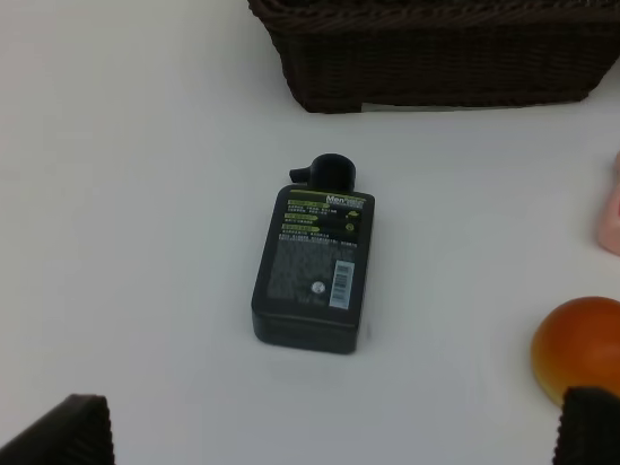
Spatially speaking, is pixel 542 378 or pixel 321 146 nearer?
pixel 542 378

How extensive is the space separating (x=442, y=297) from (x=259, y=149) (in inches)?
6.87

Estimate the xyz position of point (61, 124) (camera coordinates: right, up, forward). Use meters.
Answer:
(-0.183, 0.079, 0.512)

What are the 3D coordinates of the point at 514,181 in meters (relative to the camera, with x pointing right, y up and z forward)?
(0.145, 0.036, 0.488)

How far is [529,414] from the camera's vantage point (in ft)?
1.237

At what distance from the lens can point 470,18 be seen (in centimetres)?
43.1

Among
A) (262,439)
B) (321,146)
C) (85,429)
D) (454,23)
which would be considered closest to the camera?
(85,429)

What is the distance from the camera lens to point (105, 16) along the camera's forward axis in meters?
0.597

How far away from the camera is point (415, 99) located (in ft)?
1.682

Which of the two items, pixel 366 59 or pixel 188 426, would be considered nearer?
pixel 188 426

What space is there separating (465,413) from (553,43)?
25.6cm

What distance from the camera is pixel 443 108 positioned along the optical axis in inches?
20.99

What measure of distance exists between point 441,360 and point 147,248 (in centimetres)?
19.7

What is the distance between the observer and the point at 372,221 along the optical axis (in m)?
0.417

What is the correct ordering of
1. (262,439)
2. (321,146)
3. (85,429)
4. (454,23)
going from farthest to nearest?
(321,146)
(454,23)
(262,439)
(85,429)

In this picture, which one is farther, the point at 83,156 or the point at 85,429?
the point at 83,156

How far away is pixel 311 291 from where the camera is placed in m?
0.382

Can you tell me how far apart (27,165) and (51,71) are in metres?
0.102

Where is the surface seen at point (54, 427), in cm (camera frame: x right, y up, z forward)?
(-3.8, -2.9, 10.4)

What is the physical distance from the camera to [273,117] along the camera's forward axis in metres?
0.524

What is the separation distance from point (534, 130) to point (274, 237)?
23.7 centimetres

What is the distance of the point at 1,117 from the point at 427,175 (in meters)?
0.316

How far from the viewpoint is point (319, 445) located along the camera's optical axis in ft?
1.192
